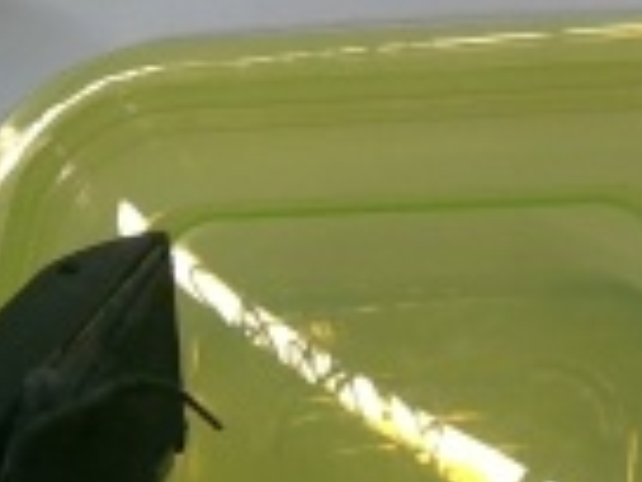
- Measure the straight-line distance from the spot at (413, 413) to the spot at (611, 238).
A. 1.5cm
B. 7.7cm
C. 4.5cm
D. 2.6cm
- C.
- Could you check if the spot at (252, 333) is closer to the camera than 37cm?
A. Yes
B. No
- A.
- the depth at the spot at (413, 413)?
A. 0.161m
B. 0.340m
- A.
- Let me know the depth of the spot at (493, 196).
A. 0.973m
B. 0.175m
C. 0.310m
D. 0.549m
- B.
